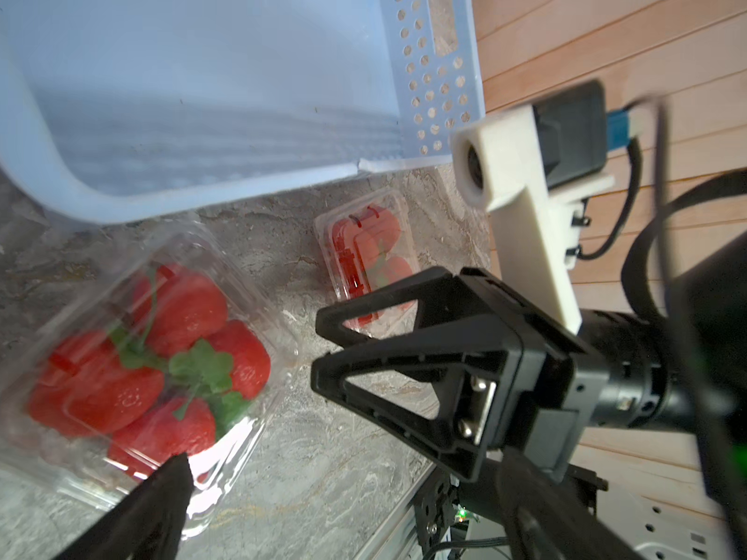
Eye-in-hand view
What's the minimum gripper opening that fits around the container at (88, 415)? 4.8 inches.
